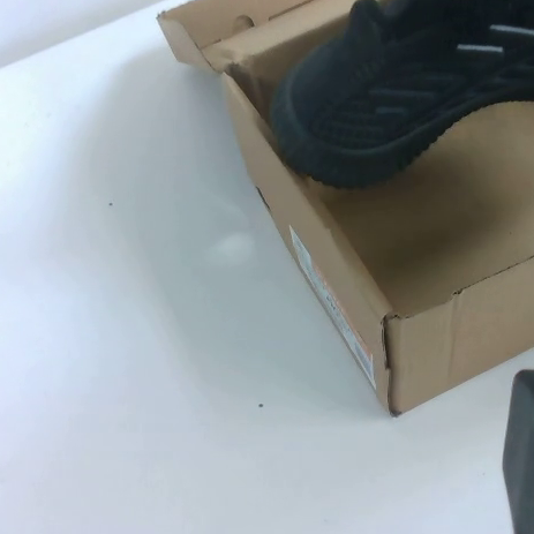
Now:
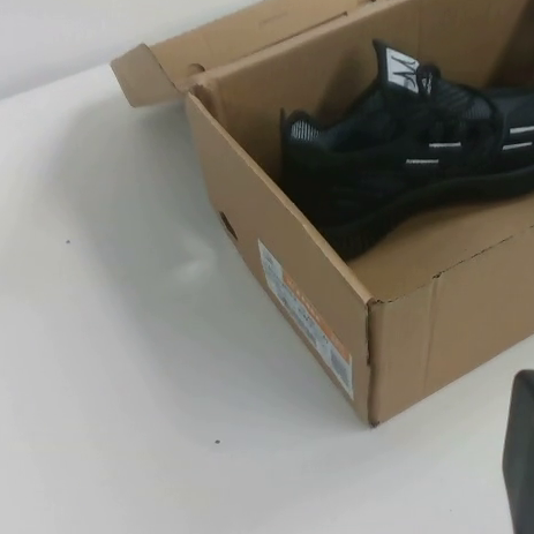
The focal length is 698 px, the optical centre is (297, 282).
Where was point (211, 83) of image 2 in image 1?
[247, 60]
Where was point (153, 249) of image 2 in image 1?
[191, 218]
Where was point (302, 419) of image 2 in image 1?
[326, 402]
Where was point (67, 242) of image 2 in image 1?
[109, 206]
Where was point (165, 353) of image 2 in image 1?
[198, 326]
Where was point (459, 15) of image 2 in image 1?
out of view
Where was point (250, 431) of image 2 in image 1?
[276, 411]
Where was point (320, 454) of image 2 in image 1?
[341, 438]
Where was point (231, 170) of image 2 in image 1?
[263, 156]
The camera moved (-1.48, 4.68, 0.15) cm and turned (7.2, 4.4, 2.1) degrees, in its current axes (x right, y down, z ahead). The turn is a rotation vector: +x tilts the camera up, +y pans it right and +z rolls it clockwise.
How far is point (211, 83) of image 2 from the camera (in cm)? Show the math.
Match in image 1: (247, 60)
Lens distortion: small
Corrected for the turn = (247, 60) rotated by (-7.2, -4.4, -2.1) degrees = (189, 155)
Shift in y = 155 − 83 = 72 px
Pixels from centre = 155 − 282 = -127 px
Depth = (focal length × move down − pixels from centre × move ahead) / shift = (698 × 4.68 − (-127) × 0.15) / 72 = (3266.64 − (-19.05)) / 72 = 3285.69 / 72 = 45.6 cm
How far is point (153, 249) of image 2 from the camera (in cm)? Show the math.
Match in image 1: (191, 218)
Lens distortion: small
Corrected for the turn = (191, 218) rotated by (-7.2, -4.4, -2.1) degrees = (135, 311)
Shift in y = 311 − 249 = 62 px
Pixels from centre = 311 − 282 = 29 px
Depth = (focal length × move down − pixels from centre × move ahead) / shift = (698 × 4.68 − 29 × 0.15) / 62 = (3266.64 − 4.35) / 62 = 3262.29 / 62 = 52.6 cm
